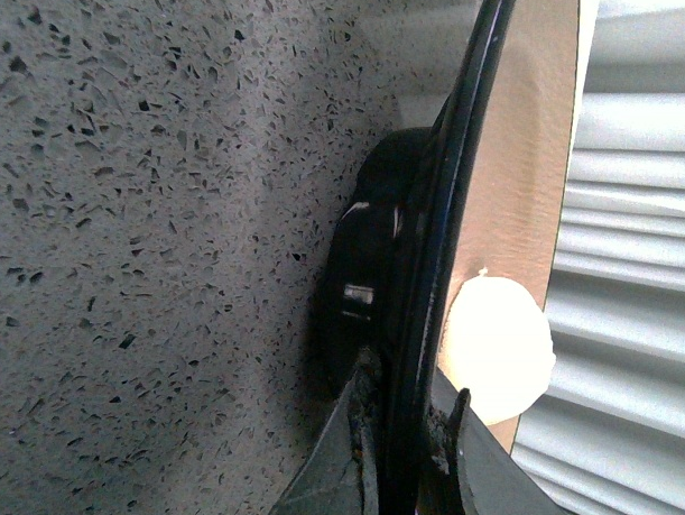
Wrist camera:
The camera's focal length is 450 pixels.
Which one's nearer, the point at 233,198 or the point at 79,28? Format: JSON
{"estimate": "point at 79,28"}
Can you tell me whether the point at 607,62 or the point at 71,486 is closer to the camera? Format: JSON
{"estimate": "point at 71,486"}
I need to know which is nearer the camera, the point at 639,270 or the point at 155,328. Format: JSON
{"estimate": "point at 155,328"}
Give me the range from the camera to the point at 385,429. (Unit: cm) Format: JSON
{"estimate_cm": 7.2}
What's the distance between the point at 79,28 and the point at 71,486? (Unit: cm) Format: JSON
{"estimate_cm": 8.1}
